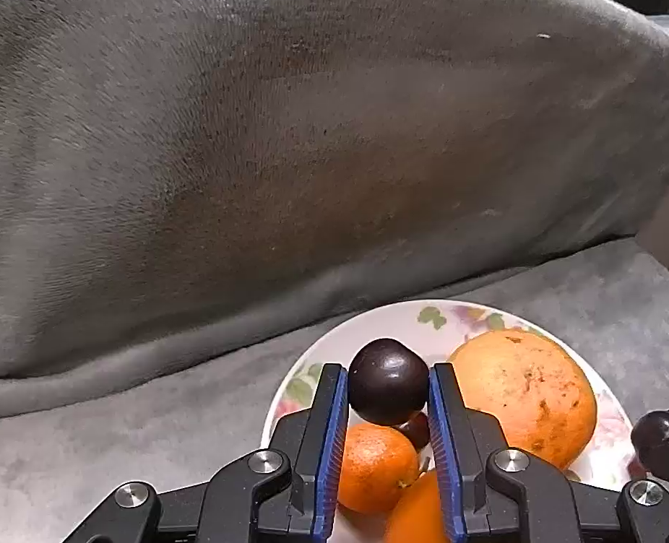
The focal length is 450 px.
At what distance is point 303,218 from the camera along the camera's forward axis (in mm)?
182

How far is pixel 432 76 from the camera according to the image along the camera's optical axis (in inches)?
6.18

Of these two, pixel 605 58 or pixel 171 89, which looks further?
pixel 605 58

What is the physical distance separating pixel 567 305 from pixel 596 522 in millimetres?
245

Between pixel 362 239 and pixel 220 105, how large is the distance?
108 mm

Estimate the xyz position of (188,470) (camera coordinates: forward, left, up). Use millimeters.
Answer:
(172, 65, -85)

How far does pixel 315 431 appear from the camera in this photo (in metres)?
0.092

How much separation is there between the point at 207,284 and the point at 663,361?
300 millimetres

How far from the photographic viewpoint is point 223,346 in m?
0.217

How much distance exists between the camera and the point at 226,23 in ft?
0.357

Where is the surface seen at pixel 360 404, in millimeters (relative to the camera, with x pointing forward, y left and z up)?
(118, -7, -36)

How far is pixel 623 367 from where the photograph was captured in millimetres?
243

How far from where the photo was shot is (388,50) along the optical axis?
14.2 cm

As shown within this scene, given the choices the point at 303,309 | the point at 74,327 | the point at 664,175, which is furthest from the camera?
the point at 664,175

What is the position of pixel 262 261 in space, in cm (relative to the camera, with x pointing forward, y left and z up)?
(19.2, 3.1, 0.4)

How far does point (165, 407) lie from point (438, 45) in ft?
0.637

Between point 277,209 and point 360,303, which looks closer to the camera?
point 277,209

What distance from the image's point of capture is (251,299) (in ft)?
0.699

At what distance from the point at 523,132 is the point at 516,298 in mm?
119

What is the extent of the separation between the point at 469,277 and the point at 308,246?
5.23 inches

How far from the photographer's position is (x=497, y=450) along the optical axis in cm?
7.9

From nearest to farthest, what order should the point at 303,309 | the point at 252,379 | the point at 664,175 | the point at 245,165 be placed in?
the point at 245,165, the point at 252,379, the point at 303,309, the point at 664,175
